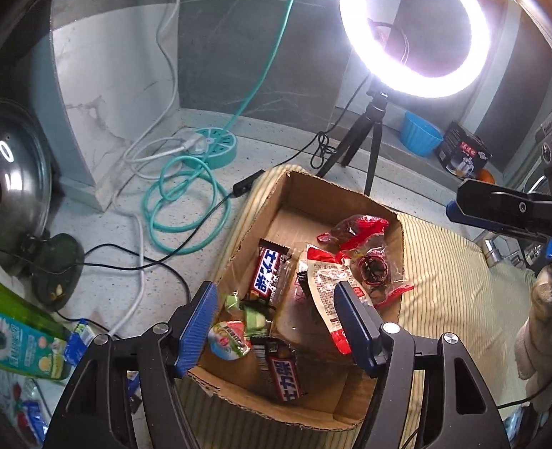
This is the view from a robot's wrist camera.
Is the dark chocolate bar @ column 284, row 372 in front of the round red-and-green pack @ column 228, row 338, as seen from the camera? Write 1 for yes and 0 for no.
1
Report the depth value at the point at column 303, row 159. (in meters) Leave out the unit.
0.45
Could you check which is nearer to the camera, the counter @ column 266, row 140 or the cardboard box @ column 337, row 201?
cardboard box
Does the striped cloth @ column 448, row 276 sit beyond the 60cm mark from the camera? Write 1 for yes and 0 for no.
0
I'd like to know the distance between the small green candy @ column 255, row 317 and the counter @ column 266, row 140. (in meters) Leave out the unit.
0.39
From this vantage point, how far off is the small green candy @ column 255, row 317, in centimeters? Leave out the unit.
21
